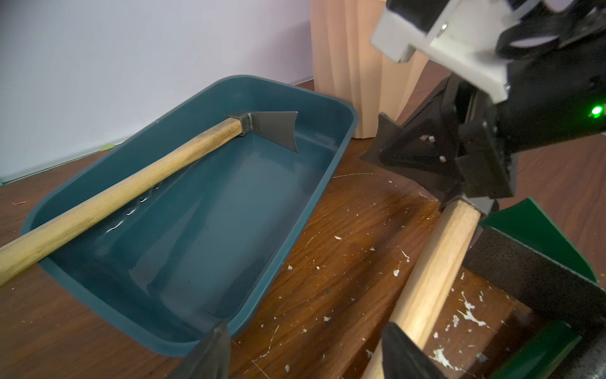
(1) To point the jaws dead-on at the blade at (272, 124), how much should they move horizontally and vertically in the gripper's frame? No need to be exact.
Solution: left 52 mm, up 41 mm
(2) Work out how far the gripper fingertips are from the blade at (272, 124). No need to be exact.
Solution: about 321 mm
